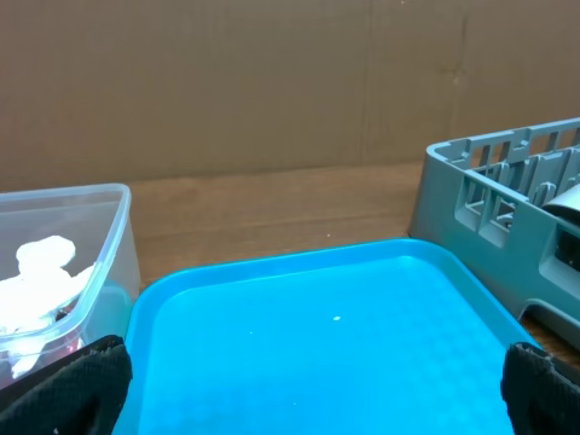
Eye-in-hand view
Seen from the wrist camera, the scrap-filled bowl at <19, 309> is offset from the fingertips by 7 inches left.
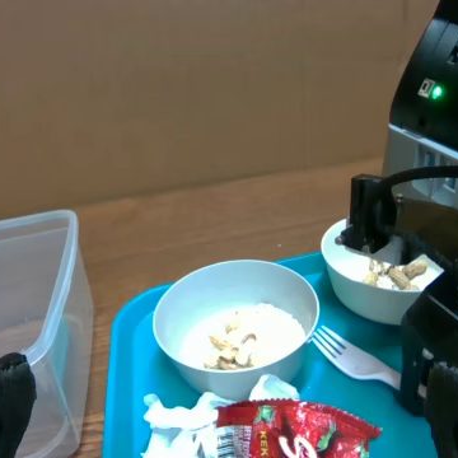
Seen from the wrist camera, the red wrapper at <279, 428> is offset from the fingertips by 1 inch right.
